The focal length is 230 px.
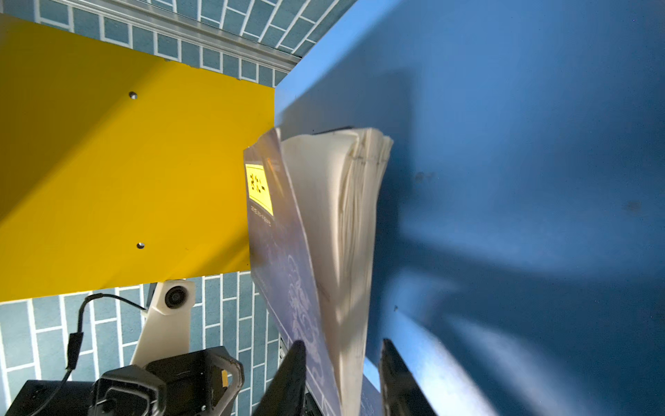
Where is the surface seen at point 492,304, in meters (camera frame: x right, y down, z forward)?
(0.051, 0.027, 0.078)

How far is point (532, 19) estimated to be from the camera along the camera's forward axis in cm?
6.6

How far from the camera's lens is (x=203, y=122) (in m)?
0.24

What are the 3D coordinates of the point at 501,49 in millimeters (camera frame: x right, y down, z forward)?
(51, -49, 73)

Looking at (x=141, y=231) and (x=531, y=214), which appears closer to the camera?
(x=531, y=214)

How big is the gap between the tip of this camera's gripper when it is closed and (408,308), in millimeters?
38

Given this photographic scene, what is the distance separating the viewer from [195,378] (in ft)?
0.72

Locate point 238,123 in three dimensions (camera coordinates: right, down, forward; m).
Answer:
(-0.108, -0.096, 0.254)

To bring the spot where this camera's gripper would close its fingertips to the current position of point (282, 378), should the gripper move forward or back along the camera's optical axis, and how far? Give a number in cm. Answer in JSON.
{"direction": "back", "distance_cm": 2.0}

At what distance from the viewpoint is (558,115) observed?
0.203 feet

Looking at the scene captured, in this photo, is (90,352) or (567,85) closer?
(567,85)

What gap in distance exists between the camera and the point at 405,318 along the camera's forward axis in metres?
0.11

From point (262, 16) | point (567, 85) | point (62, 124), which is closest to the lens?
point (567, 85)

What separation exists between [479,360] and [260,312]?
0.69 m

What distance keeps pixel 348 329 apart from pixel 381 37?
130 mm

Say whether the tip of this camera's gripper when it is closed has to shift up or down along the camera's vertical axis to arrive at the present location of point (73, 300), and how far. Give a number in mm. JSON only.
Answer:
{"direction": "down", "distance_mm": 102}

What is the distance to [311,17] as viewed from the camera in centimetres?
45.5

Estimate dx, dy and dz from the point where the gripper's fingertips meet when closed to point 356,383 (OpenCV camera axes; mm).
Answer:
(9, 13, 2)

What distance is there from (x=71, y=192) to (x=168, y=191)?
2.60 inches

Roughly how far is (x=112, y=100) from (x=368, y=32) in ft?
0.73

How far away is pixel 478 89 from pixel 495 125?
0.01 m

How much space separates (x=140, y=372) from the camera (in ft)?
0.58

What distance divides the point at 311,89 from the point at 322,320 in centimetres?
16.2

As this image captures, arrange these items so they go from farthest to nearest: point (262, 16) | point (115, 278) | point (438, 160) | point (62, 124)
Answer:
point (262, 16) → point (115, 278) → point (62, 124) → point (438, 160)

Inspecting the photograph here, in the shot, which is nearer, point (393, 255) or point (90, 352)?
point (393, 255)

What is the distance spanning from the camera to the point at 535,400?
6.8 centimetres

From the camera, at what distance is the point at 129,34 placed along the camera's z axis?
1.508ft
